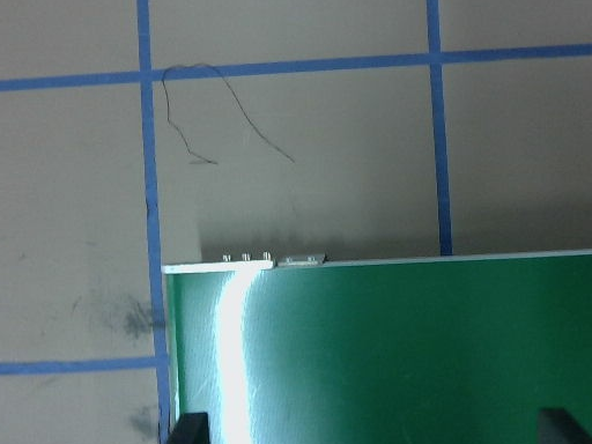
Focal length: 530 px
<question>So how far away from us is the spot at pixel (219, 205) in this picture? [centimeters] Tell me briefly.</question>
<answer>45.5 cm from the camera.</answer>
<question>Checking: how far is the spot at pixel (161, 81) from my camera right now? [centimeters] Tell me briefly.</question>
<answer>Looks like 46.0 cm.</answer>
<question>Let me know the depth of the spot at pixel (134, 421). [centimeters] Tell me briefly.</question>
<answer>About 46.0 cm from the camera.</answer>
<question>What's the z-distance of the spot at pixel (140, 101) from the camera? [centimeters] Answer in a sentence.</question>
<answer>Its depth is about 46.2 cm.</answer>
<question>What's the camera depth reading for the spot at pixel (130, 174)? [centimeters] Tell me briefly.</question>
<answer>46.2 cm.</answer>
